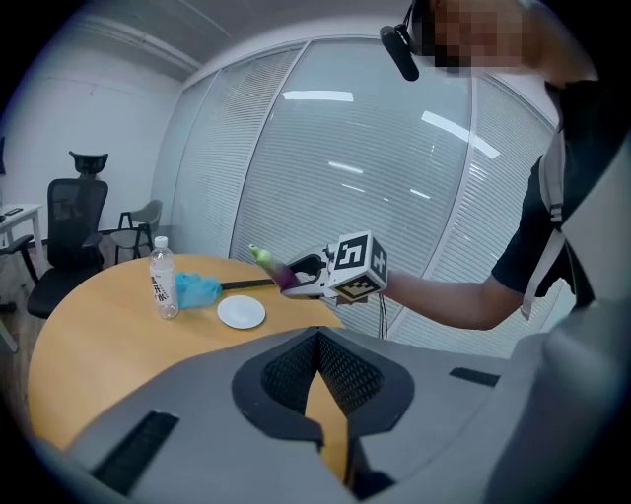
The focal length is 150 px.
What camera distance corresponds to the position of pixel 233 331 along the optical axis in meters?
0.366

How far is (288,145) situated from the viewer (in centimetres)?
68.8

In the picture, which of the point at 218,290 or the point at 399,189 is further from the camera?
the point at 399,189

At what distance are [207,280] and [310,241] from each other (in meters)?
0.476

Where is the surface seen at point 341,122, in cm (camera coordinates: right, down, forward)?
(12.4, -63.9, 58.3)

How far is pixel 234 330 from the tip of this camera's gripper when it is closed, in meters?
0.395

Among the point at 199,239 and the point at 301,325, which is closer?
the point at 301,325

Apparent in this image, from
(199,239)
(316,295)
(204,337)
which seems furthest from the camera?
(199,239)

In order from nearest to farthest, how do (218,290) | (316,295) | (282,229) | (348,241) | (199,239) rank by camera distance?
(348,241) → (316,295) → (218,290) → (282,229) → (199,239)

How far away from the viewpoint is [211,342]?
0.304 metres

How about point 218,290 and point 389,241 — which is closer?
point 218,290

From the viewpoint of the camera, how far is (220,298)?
0.456 meters

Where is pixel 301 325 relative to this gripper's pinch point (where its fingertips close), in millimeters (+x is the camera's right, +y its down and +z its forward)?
(-61, 203, 383)

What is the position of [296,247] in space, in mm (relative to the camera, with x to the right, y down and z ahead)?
(-103, -29, 766)

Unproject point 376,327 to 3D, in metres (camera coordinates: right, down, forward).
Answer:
(0.306, 0.381, 0.686)

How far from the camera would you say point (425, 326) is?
1.952 ft

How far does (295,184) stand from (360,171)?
12.71 inches

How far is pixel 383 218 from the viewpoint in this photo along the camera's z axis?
60.5 cm

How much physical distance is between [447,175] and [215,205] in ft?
4.476

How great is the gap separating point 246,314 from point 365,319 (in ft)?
1.835

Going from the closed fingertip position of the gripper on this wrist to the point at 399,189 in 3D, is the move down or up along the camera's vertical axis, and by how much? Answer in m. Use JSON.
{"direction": "up", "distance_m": 0.327}

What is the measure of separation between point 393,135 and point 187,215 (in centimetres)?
162.1

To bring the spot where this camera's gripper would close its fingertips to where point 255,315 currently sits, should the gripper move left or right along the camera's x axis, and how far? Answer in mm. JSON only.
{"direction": "left", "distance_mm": 206}

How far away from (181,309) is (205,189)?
100.5 cm

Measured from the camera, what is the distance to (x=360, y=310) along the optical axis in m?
0.702

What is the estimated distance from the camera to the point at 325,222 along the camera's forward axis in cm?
69.4

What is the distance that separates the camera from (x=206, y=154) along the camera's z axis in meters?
0.903
